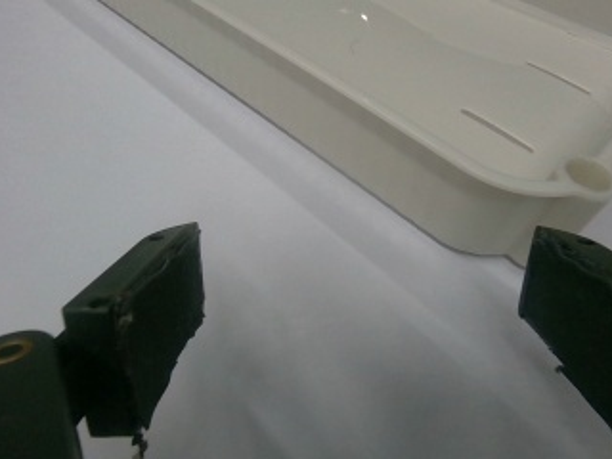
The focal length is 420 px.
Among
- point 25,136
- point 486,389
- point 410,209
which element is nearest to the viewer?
point 486,389

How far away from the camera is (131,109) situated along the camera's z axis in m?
0.181

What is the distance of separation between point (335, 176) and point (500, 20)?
18.0cm

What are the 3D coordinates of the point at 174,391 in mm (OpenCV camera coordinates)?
(-35, 44, 113)

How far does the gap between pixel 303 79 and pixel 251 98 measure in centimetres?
4.3

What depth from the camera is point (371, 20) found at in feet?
0.797

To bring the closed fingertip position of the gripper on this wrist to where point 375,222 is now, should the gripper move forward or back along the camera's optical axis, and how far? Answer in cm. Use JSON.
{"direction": "forward", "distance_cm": 4.0}

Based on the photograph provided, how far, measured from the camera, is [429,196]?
0.133m

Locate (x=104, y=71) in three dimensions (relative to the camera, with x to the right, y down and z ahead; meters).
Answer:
(-0.094, -0.074, 0.196)

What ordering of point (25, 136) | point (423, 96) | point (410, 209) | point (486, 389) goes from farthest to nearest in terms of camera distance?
point (423, 96) > point (25, 136) > point (410, 209) > point (486, 389)

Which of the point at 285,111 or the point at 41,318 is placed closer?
the point at 41,318

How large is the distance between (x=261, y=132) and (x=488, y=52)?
145 mm

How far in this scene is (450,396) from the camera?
0.116 meters

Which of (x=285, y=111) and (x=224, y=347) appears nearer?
(x=224, y=347)

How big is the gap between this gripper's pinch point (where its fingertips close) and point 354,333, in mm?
29

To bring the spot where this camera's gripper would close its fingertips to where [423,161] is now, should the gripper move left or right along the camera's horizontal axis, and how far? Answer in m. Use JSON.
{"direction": "right", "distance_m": 0.023}

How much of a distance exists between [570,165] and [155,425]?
0.431 feet

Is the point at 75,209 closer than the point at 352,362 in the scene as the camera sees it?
No

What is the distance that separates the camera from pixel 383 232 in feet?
0.491

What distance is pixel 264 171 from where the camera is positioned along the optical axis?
16.4 centimetres

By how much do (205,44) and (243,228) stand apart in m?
0.087

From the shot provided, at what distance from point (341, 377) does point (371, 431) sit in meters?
0.016

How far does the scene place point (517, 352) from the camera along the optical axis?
0.125 m

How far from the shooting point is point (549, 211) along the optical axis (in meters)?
0.114

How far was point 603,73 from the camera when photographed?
0.733ft

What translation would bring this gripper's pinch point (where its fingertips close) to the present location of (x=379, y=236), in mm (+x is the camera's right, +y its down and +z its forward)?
(14, -4, 37)

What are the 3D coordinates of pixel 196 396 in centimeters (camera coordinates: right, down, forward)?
(-2.9, 4.5, 11.3)
